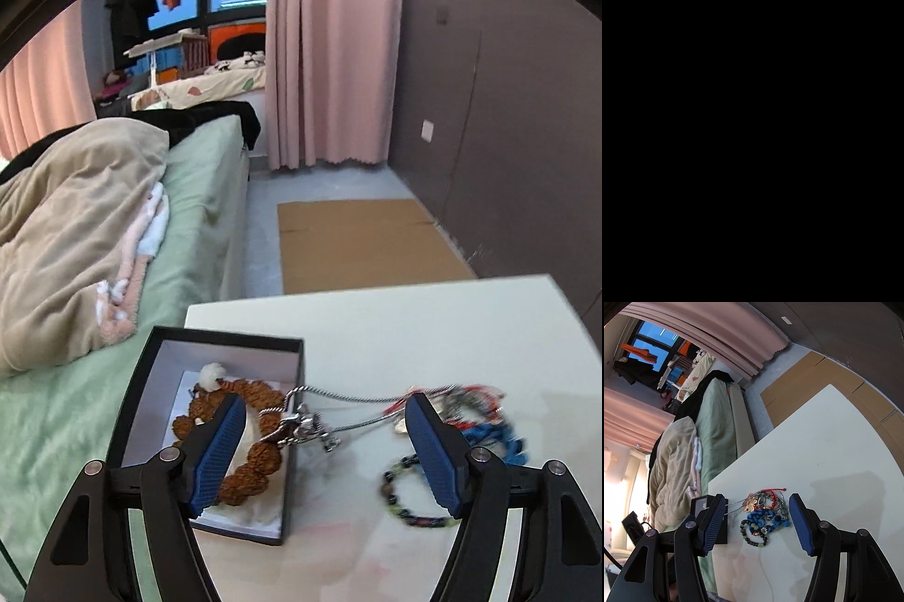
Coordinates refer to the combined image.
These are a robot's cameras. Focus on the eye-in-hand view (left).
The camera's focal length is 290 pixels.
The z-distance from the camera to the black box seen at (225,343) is 17.7cm.
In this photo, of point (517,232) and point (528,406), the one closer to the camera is point (528,406).
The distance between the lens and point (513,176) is 61.9cm.
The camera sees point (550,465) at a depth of 5.0cm.
